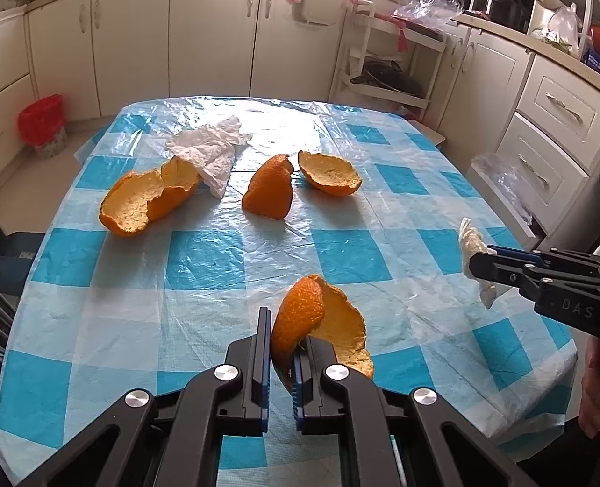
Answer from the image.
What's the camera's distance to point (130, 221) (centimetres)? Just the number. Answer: 19.2
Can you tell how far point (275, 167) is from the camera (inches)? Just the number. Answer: 9.2
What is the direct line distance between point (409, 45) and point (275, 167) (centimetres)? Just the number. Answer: 127.6
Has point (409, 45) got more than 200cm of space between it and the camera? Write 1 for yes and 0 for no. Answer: 0
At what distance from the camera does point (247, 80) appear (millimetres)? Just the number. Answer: 1114
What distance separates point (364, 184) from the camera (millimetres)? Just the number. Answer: 304
